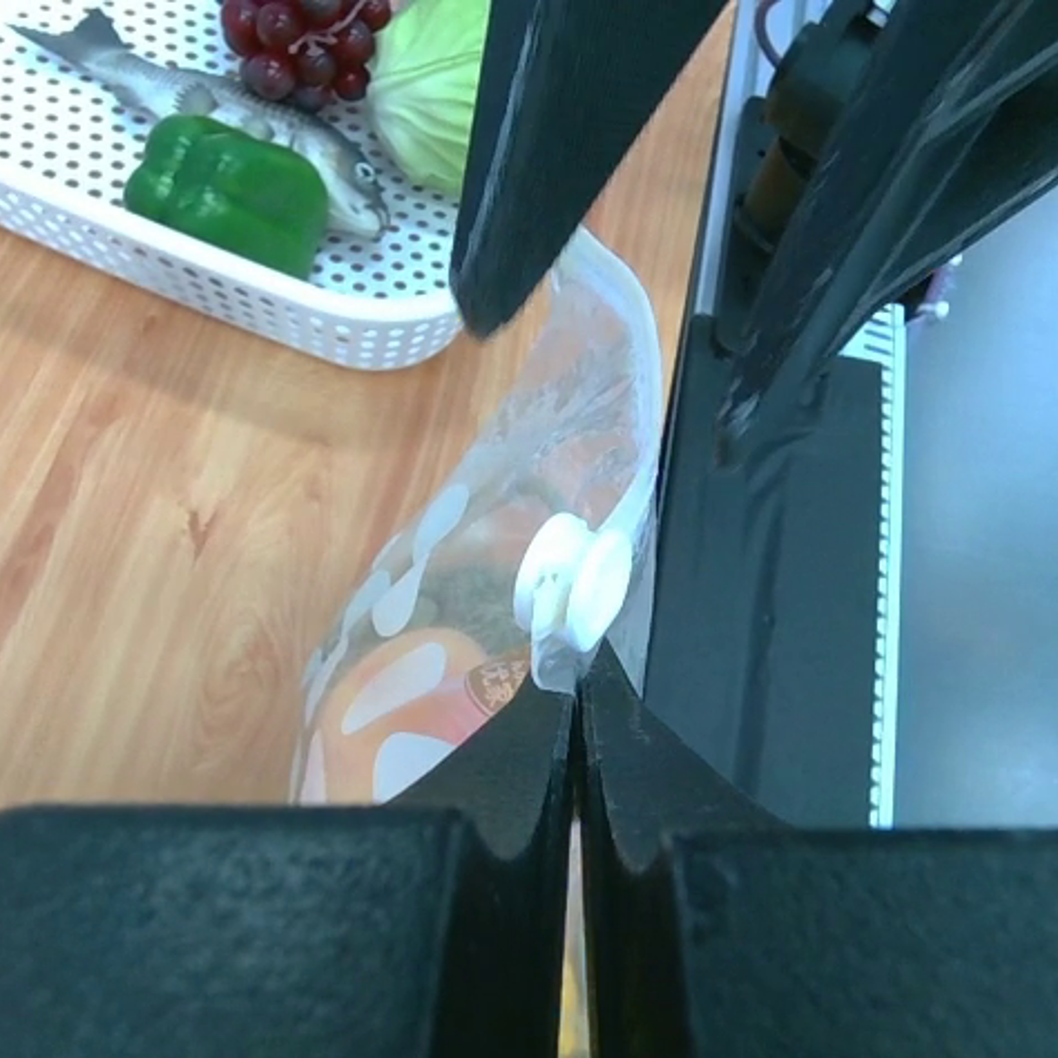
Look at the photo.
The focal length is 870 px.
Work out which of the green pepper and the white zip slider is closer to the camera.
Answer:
The white zip slider
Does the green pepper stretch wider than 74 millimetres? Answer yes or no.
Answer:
No
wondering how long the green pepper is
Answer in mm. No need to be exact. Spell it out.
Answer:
Eighty-two millimetres
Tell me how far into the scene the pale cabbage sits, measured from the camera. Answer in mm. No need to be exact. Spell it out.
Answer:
Four hundred seven millimetres
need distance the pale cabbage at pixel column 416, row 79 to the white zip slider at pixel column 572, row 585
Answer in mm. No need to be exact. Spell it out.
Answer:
Three hundred eighty millimetres
